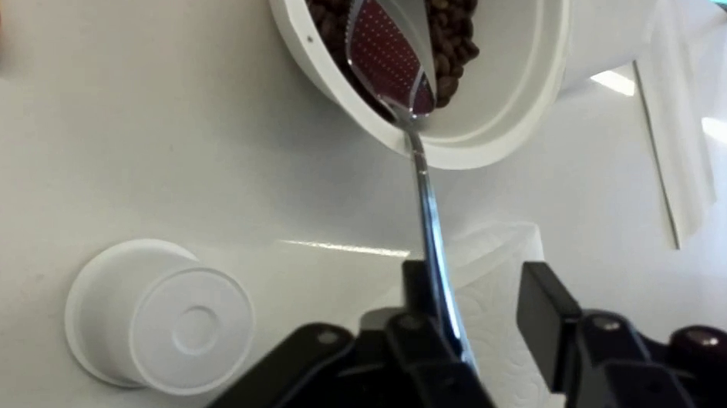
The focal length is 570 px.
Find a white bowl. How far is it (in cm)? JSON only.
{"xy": [479, 128], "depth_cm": 23.6}
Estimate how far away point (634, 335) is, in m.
0.123
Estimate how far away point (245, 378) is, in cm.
10.6
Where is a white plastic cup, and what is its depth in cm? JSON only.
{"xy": [157, 316], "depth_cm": 15.5}
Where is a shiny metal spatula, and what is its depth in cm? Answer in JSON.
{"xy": [387, 55], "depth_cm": 21.8}
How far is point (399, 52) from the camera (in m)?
0.223
